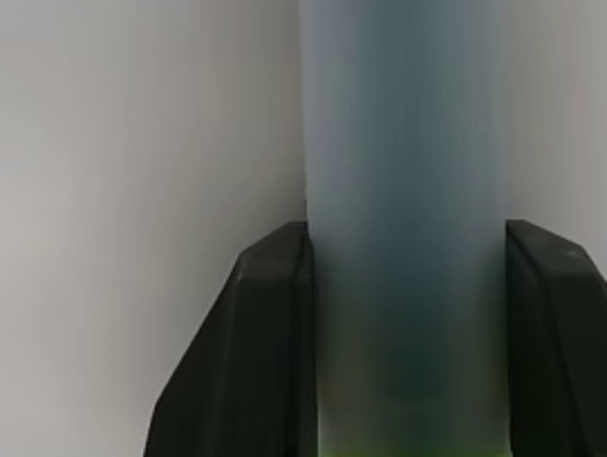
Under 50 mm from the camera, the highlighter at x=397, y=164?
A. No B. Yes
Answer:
A
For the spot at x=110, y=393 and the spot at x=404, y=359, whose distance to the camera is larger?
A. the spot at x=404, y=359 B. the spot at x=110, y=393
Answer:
B
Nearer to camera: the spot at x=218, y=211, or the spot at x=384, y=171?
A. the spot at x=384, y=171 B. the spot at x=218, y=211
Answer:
A
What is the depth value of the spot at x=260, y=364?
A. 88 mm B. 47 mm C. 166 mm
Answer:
A
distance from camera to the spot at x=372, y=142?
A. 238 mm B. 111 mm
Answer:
B
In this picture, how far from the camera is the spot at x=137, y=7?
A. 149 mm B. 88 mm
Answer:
A
